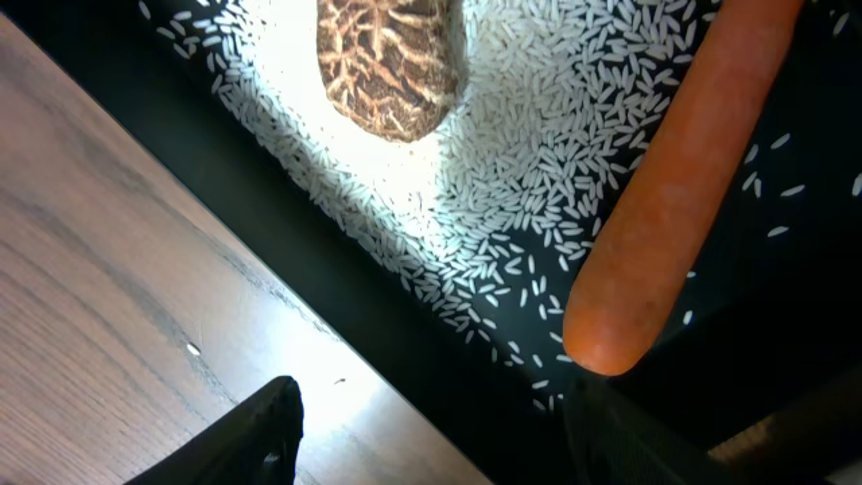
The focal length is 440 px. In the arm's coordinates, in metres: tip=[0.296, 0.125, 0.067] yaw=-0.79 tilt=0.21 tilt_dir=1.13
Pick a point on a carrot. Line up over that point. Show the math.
Carrot: pixel (639, 263)
Spot straight below the gripper: (446, 280)
Offset right in the image ≈ 0.060 m
Offset up in the image ≈ 0.018 m
Image right, in the arm's axes = (cos(yaw), sin(yaw)) = (cos(-0.79), sin(-0.79)) = (0.704, -0.710)
Image up, in the arm's axes = (-sin(yaw), cos(yaw)) = (0.710, 0.704)
Move = offset right × image right + offset up × image up = 0.060 × (0.704, -0.710) + 0.018 × (0.710, 0.704) = (0.055, -0.030) m
Target = tip + move = (0.296, 0.125) + (0.055, -0.030) = (0.351, 0.095) m
Length of the move = √(0.055² + (-0.030)²) = 0.063 m
Lined up already (within 0.02 m)? 0.063 ≥ 0.02, so no
